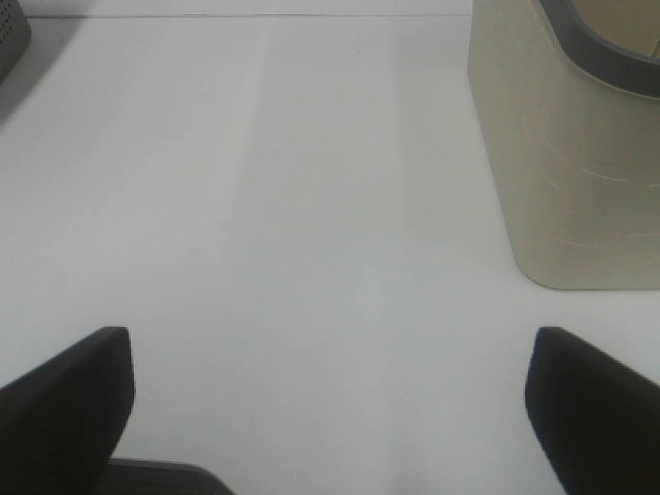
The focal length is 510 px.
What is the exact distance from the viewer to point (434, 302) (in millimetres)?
399

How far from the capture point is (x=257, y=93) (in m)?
0.591

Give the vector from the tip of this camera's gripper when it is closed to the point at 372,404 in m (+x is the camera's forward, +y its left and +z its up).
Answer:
(0.231, -0.029, -0.087)

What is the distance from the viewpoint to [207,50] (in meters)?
0.659

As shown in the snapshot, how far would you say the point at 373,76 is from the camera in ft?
1.962

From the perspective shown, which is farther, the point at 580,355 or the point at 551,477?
the point at 551,477

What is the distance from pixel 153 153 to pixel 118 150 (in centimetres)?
3.9

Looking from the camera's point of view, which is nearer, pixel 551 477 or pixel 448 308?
pixel 551 477

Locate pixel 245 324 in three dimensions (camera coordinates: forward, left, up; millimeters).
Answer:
(397, 65, -73)

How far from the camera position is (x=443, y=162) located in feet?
1.639

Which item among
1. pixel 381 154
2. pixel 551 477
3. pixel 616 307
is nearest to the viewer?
pixel 551 477

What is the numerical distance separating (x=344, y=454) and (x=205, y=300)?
6.37 inches

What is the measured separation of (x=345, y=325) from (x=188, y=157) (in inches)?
10.02

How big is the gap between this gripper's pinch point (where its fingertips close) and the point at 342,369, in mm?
257

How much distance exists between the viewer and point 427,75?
1.946 feet

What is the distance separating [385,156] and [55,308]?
32.1 cm

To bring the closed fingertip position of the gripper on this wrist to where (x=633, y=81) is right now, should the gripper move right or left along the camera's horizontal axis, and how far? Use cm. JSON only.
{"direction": "right", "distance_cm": 14.5}

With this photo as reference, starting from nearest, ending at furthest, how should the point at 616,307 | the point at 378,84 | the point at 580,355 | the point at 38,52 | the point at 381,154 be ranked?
the point at 580,355 → the point at 616,307 → the point at 381,154 → the point at 378,84 → the point at 38,52

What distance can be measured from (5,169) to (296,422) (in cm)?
40.7

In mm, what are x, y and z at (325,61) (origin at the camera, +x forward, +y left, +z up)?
(627, 6, 204)

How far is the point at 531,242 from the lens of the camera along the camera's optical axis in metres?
0.382

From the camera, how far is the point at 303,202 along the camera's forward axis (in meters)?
0.477

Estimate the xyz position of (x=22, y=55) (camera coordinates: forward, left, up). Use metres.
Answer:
(0.672, 0.397, 0.225)

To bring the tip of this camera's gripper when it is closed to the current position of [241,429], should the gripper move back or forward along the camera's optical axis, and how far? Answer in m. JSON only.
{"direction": "forward", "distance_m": 0.225}

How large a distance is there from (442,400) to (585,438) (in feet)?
0.869

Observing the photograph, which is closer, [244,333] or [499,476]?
[499,476]

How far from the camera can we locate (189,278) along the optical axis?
0.428m
